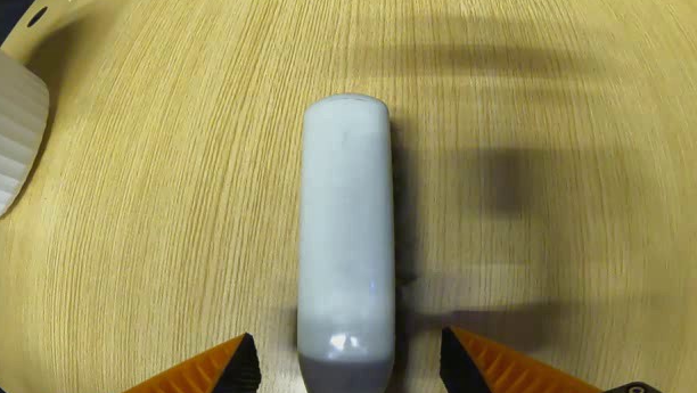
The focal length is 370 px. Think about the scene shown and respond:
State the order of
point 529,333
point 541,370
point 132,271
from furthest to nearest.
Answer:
point 132,271, point 529,333, point 541,370

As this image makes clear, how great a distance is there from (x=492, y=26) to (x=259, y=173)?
0.170 m

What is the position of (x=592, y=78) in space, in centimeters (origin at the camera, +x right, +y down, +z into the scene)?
(14.3, -7.6, 16.7)

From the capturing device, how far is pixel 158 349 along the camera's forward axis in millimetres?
177

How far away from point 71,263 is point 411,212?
0.781ft

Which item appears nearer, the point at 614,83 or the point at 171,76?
the point at 614,83

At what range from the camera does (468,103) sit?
17.8 cm

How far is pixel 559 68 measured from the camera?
6.79 inches

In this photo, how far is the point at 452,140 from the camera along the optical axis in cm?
17.4

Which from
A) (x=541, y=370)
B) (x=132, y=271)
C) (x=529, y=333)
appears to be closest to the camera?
(x=541, y=370)

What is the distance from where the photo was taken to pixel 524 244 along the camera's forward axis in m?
0.154

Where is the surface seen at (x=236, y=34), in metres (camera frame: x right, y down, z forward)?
(-0.077, -0.127, 0.222)

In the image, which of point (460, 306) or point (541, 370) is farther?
point (460, 306)

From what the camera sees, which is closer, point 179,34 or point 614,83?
point 614,83

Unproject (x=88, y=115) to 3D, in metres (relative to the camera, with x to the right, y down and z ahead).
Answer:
(-0.213, -0.074, 0.237)

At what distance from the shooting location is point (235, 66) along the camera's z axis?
0.214m

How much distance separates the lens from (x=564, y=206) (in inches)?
6.07

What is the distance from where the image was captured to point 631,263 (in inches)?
5.43

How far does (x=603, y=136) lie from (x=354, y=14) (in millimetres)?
170

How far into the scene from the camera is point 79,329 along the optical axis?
190mm

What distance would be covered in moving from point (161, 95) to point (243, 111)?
0.075 meters

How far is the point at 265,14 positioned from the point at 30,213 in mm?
276

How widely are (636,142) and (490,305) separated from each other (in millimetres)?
128
